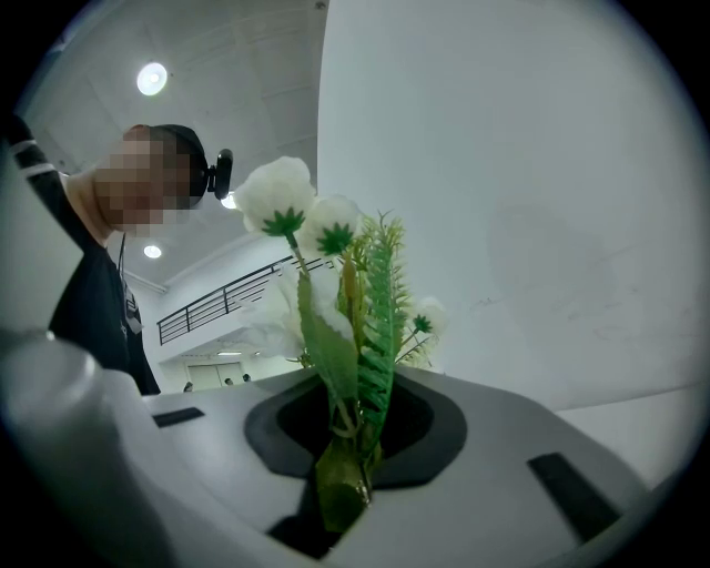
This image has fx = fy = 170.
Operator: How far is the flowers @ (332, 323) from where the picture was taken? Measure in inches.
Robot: About 3.0 inches
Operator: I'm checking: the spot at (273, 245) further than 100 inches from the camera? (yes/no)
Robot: Yes
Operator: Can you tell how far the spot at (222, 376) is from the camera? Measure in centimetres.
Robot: About 449.6 centimetres
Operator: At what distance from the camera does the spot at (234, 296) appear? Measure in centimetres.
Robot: About 370.1 centimetres
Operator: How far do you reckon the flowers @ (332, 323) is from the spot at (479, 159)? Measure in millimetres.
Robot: About 386 millimetres
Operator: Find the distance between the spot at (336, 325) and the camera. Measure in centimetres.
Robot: About 7.6 centimetres
